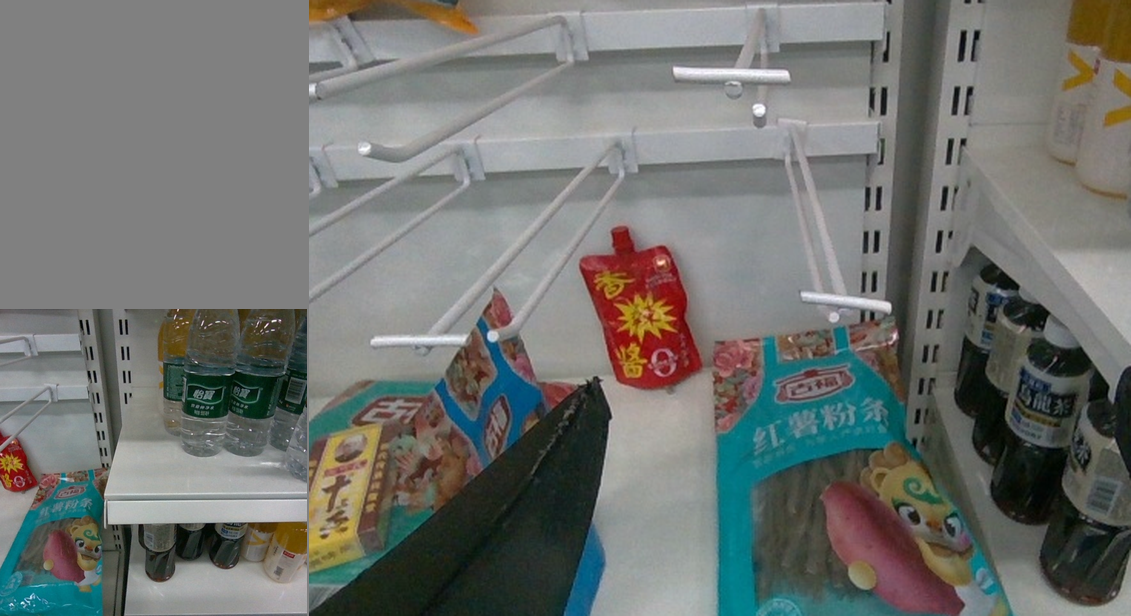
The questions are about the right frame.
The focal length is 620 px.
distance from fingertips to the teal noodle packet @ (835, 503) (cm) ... 40
